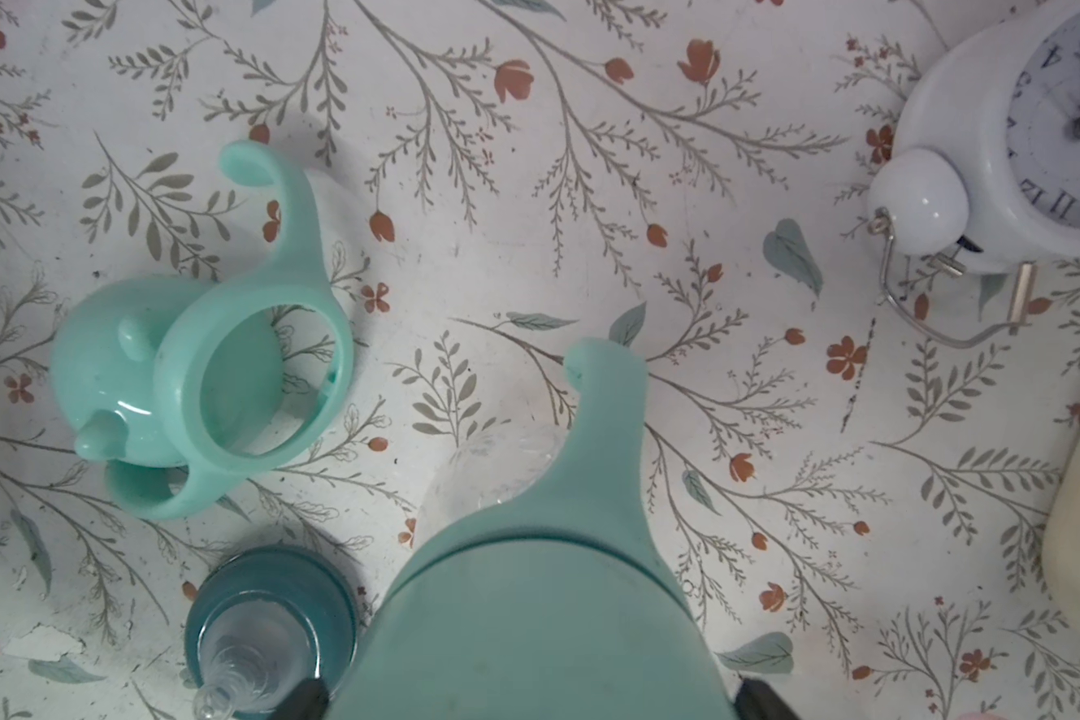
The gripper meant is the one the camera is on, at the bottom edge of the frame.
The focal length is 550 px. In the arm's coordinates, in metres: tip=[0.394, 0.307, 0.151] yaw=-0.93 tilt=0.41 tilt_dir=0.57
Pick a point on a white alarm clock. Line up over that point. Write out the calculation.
White alarm clock: at (1067, 124)
Spot straight below the gripper: (526, 513)
Error right in the image ~ 0.185 m
Error up in the image ~ 0.135 m
Image right, in the arm's axes = (cos(yaw), sin(yaw)) = (cos(-0.93), sin(-0.93)) = (0.598, -0.802)
Image up, in the arm's axes = (-sin(yaw), cos(yaw)) = (0.802, 0.598)
Move = error right * image right + error up * image up = 0.185 * (0.598, -0.802) + 0.135 * (0.802, 0.598) = (0.219, -0.068) m
Target = tip + move = (0.394, 0.307) + (0.219, -0.068) = (0.613, 0.239) m
Length of the move = sqrt(0.219**2 + (-0.068)**2) = 0.229 m
Lined up before moving (within 0.02 m)? 0.229 >= 0.02, so no
